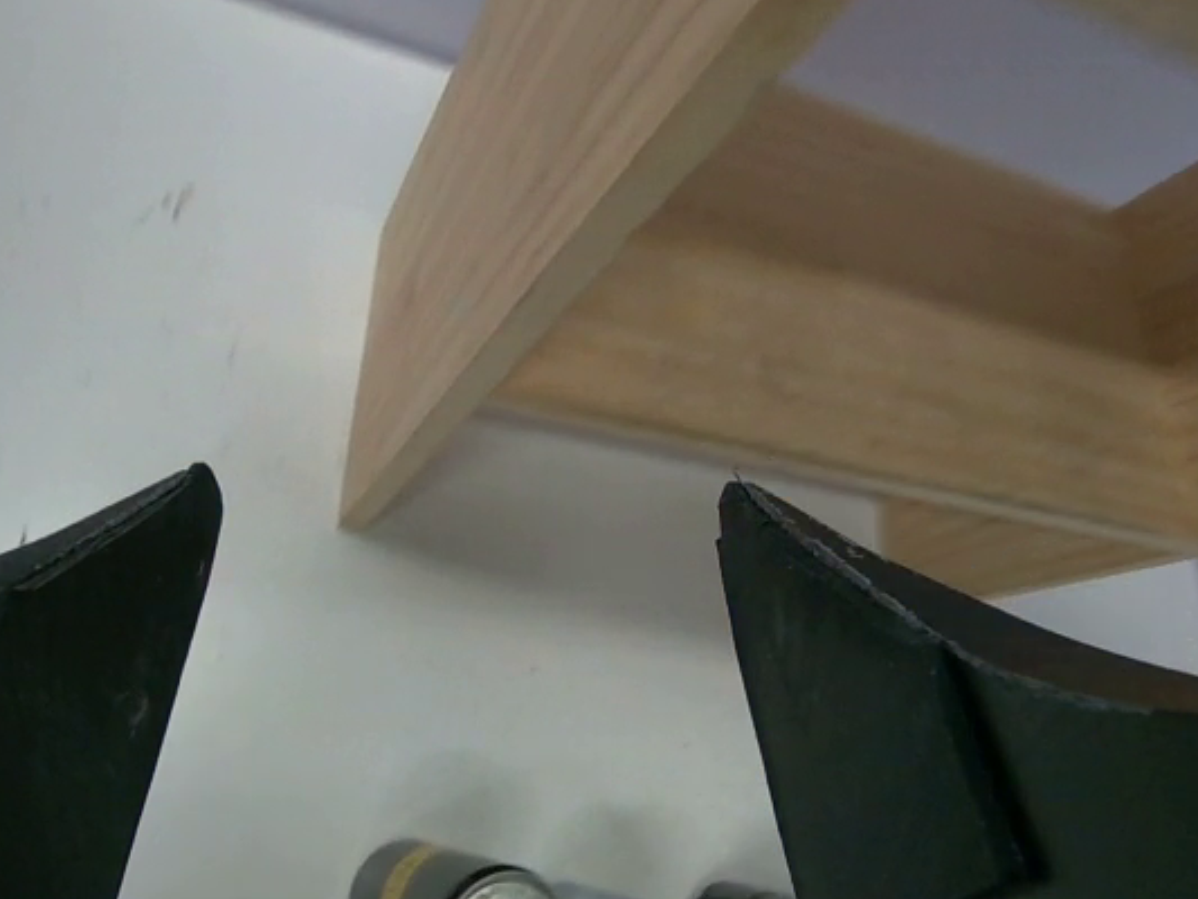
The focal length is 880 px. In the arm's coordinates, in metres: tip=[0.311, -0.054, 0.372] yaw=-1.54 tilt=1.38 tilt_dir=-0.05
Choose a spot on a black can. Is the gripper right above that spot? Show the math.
Black can: pixel (410, 884)
Spot straight below the gripper: (228, 728)
Error right in the image ≈ 0.071 m
Error up in the image ≈ -0.065 m
Image right, in the arm's axes = (cos(yaw), sin(yaw)) = (cos(-1.54), sin(-1.54)) = (0.031, -1.000)
Image up, in the arm's axes = (-sin(yaw), cos(yaw)) = (1.000, 0.031)
Move = error right × image right + error up × image up = 0.071 × (0.031, -1.000) + (-0.065) × (1.000, 0.031) = (-0.063, -0.073) m
New position = tip + move = (0.311, -0.054) + (-0.063, -0.073) = (0.248, -0.127) m
Length of the move = √((-0.063)² + (-0.073)²) = 0.096 m
Lined up (within 0.02 m)? 0.096 ≥ 0.02, so no
